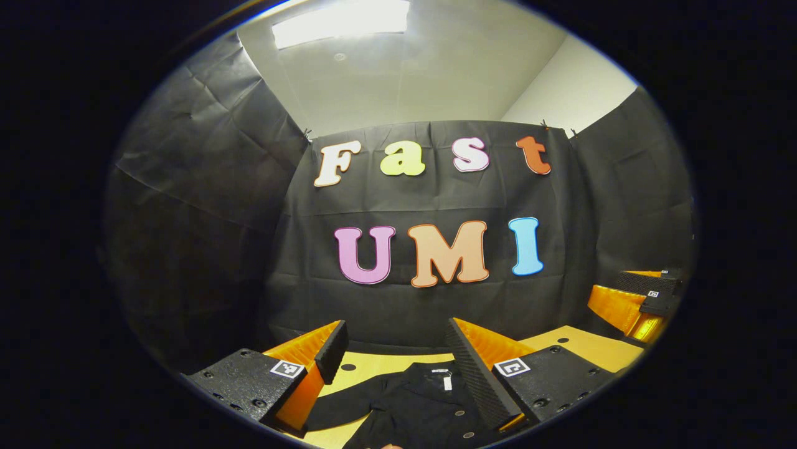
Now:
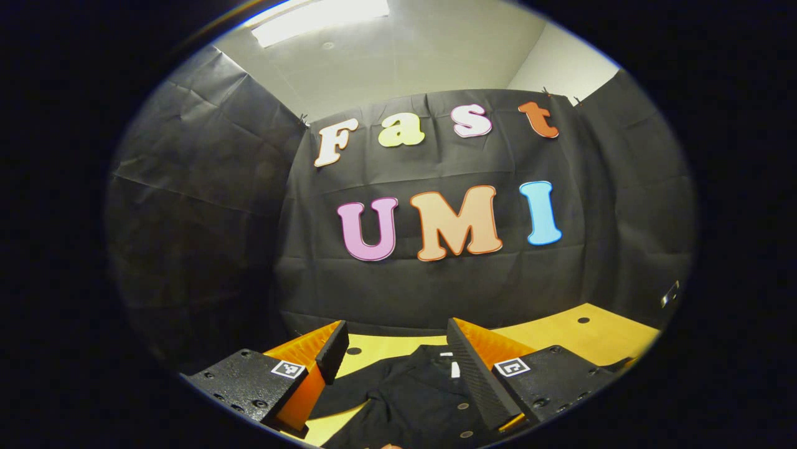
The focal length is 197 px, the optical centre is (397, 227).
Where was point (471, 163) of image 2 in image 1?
[466, 198]
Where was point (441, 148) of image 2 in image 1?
[439, 181]
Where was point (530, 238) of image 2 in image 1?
[515, 269]
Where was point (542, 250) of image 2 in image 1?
[525, 279]
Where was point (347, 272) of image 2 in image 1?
[340, 293]
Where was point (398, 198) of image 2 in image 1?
[395, 227]
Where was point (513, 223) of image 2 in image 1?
[500, 256]
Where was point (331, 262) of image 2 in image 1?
[325, 282]
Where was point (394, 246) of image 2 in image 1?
[389, 272]
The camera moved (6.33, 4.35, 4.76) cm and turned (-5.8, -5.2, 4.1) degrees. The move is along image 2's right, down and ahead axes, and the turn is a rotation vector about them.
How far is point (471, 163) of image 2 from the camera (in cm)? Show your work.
Match in image 1: (466, 198)
Lens distortion: too large to triangulate
Depth ≈ 71.8 cm
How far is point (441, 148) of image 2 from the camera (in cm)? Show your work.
Match in image 1: (439, 181)
Lens distortion: too large to triangulate
Depth ≈ 78.1 cm
